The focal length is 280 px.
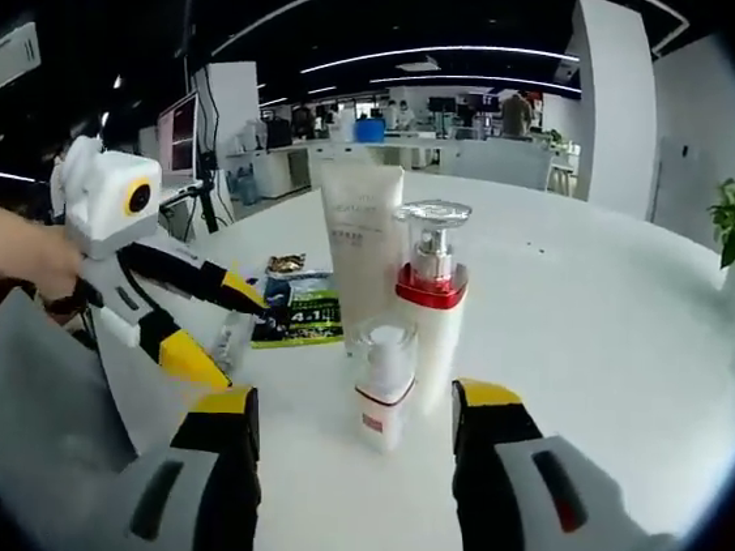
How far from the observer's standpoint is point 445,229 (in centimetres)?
13.3

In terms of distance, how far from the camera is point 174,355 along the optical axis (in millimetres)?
123

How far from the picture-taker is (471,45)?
303.5 cm

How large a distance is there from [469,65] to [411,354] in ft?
19.655

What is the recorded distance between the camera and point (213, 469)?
5.1cm

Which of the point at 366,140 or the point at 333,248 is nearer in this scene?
the point at 333,248

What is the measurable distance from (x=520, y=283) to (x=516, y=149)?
92.6cm

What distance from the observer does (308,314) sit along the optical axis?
0.327 metres

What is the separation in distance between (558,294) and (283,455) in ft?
1.269

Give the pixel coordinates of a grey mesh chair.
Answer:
(39,410)

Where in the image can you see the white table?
(619,345)

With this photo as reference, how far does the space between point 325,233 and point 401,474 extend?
471mm

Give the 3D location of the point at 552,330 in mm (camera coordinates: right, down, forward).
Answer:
(221, 68, 269)

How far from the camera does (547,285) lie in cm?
34.7

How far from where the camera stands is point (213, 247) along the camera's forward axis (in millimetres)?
535

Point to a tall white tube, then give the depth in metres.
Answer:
[360,247], 0.172 metres

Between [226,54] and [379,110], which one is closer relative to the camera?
[226,54]

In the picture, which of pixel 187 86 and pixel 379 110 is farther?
pixel 379 110

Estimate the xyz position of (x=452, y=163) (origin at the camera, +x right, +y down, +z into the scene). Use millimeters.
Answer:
(712, -918, 2073)

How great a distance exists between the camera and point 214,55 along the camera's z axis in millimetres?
2897

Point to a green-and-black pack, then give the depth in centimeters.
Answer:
[306, 316], 32.2 centimeters

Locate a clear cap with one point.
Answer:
[383, 381]
